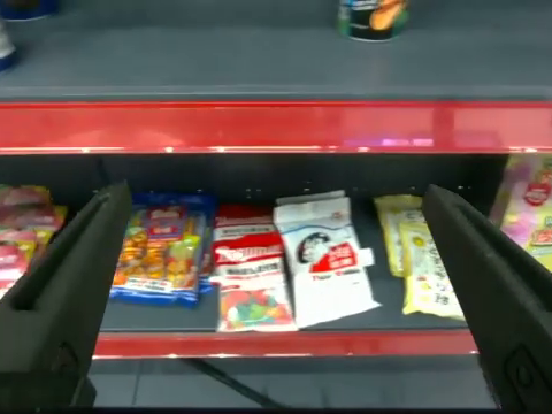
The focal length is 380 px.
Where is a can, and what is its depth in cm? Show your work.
Pixel: (373, 18)
Edge pixels: (338, 20), (405, 20)
Apparent size = 405 - 338 = 67 px
Actual size ≈ 6.3 cm
Distance = focal length · actual size / apparent size = 380 · 6.3 / 67 = 35.7 cm
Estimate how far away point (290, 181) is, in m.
0.753
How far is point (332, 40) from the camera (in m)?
0.370
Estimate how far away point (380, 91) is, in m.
0.296
